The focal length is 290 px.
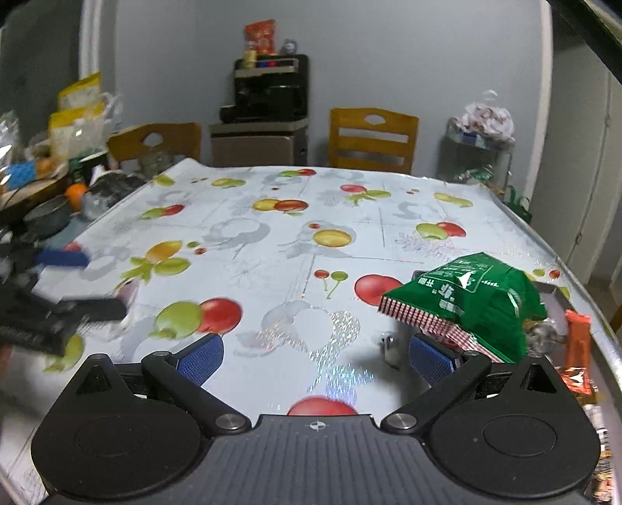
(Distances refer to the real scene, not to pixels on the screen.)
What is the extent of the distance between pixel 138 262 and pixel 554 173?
115.17 inches

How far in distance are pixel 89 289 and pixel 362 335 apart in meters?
0.346

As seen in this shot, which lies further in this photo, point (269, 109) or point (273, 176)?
point (269, 109)

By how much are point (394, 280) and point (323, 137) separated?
1.327 meters

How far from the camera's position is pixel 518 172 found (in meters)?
1.332

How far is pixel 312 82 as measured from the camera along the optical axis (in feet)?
4.256

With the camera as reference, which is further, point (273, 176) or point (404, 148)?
point (404, 148)

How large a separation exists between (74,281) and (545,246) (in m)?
0.707

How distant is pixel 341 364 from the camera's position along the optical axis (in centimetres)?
22.8

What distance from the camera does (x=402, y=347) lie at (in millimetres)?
237

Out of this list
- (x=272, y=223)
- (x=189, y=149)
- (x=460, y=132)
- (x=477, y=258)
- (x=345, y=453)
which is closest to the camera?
(x=345, y=453)

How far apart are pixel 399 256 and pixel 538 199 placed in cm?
276.0

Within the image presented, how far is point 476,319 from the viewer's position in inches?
6.43

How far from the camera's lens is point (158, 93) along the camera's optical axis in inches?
44.72

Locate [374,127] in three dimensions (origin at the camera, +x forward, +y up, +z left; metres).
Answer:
(1.266, 0.665, -0.273)

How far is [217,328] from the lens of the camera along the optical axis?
10.19 inches

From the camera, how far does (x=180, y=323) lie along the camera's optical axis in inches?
10.26

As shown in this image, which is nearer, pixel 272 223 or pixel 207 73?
pixel 272 223

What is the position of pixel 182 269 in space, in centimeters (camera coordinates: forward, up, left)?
(34.0, -0.4, 17.2)

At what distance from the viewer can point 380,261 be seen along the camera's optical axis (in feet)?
1.181

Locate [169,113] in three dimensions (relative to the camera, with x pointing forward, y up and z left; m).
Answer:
(1.278, 0.840, 0.815)

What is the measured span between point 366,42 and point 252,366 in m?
1.548

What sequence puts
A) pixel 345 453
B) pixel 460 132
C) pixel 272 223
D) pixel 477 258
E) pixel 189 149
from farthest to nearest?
pixel 460 132 → pixel 189 149 → pixel 272 223 → pixel 477 258 → pixel 345 453
